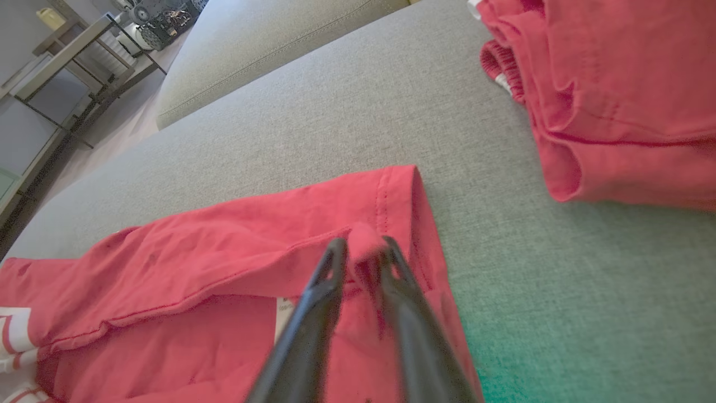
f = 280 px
[request] The shirt at <196, 247> is how far from the camera, in centimetres?
[reply] 16.2cm
[request] 10cm: is point <443, 42> farther than that from the camera? (yes/no)
[reply] yes
[request] Which of point <198, 32> or point <193, 108> is the shorter distance from the camera?
[reply] point <193, 108>
[request] At what distance from the camera does point <222, 347> appear, in centimetres?
[reply] 14.5cm
[request] For this image, determine the depth of point <574, 360>. Give it in centimetres.
[reply] 9.8cm
[request] Out of point <406, 303> and point <126, 141>, which is closer in?
[reply] point <406, 303>
